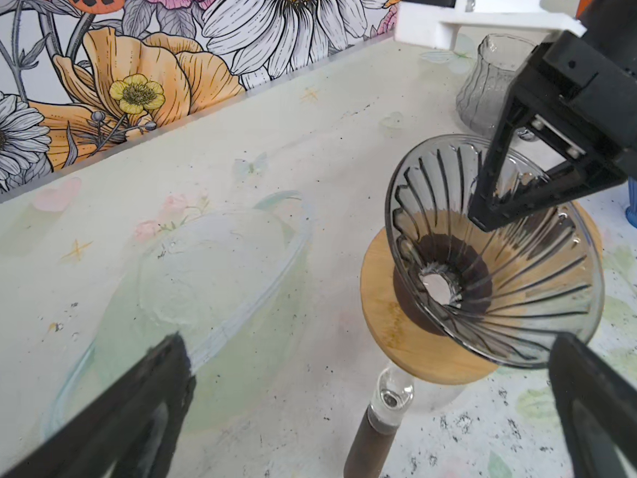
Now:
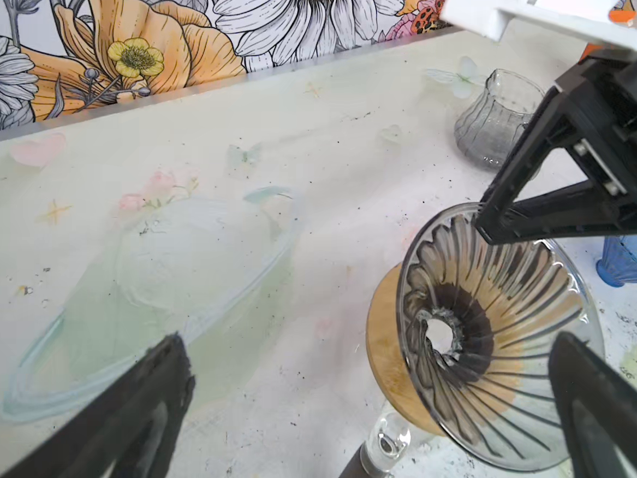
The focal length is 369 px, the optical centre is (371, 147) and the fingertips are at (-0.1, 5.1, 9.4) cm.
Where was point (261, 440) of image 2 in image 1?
[295, 438]
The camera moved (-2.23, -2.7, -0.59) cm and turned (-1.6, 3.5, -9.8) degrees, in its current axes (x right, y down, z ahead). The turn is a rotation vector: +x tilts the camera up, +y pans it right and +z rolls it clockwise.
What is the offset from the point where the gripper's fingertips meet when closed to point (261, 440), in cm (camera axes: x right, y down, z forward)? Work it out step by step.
In image 1: (295, 438)
Lens distortion: small, but non-square pixels can throw off triangulation
Depth ≈ 28.3 cm
Right of the camera ≈ -8.4 cm
Down from the camera ≈ 21.0 cm
Offset = (right, down, depth) - fingertips = (-8.4, 21.0, 28.3) - (-0.1, 5.1, 9.4) = (-8.3, 15.9, 18.9) cm
Between the fingers? no
